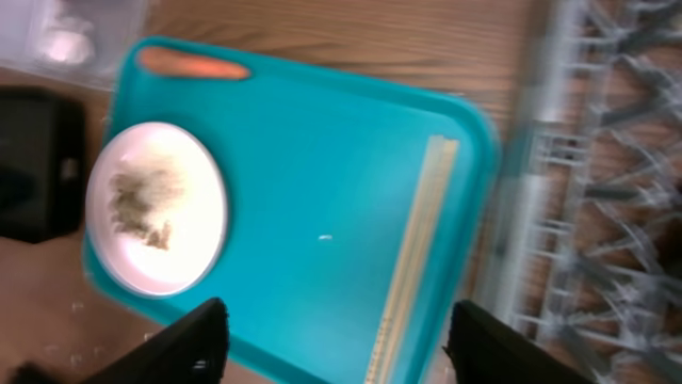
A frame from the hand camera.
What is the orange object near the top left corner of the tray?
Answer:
It is a long, tapered orange object that looks like a carrot.
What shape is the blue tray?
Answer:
It is a rectangle with rounded corners.
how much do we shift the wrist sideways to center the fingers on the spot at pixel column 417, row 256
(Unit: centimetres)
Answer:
6.8 centimetres to the right
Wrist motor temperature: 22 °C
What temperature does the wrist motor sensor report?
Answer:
The wrist motor temperature is 22 °C.
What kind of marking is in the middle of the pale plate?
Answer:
There is a blurry, irregular greenish-brown patch on it.
